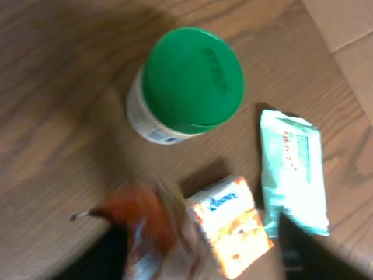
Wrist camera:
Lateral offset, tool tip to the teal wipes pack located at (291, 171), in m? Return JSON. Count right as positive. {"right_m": 0.102}
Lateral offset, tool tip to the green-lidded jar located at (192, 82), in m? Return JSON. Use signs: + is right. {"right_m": -0.003}
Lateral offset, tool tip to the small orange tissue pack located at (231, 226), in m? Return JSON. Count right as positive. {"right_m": 0.029}
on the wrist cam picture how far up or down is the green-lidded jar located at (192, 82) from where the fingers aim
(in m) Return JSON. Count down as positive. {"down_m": -0.037}
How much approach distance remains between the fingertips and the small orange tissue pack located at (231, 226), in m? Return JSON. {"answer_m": 0.094}
